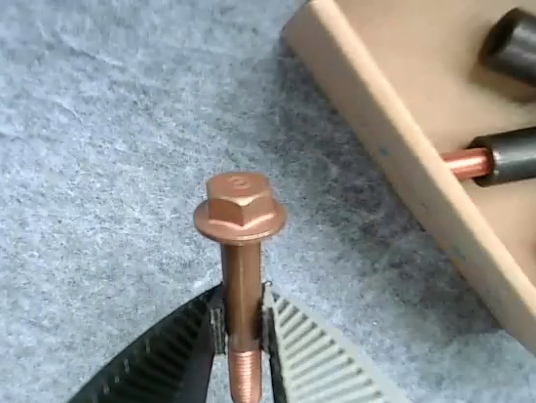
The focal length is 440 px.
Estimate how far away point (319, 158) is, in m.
0.157
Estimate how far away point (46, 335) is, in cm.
17.2
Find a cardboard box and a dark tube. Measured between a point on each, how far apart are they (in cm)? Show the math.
Cardboard box: pixel (394, 62), depth ~ 14.6 cm
Dark tube: pixel (525, 153), depth ~ 14.1 cm
Gap across the image ~ 5.1 cm
Depth gap = 14.6 - 14.1 = 0.5 cm
Distance = sqrt(gap across the image**2 + depth gap**2) = sqrt(5.1**2 + 0.5**2) = 5.1 cm
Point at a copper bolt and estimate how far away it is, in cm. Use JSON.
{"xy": [242, 214], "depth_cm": 9.8}
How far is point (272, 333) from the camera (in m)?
0.113
